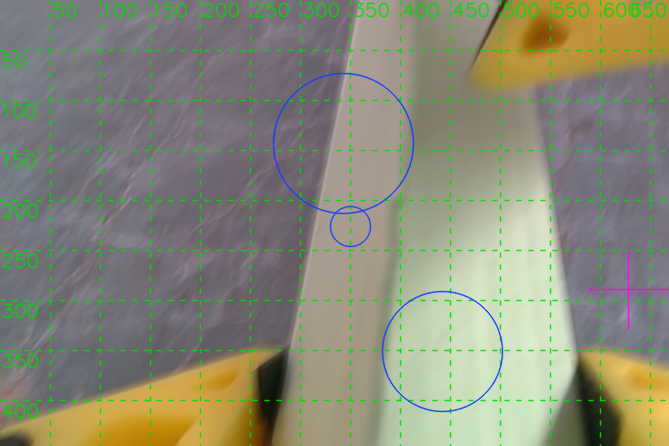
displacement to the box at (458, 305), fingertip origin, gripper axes 0.4cm to the right, 1.7cm up, 0.3cm back
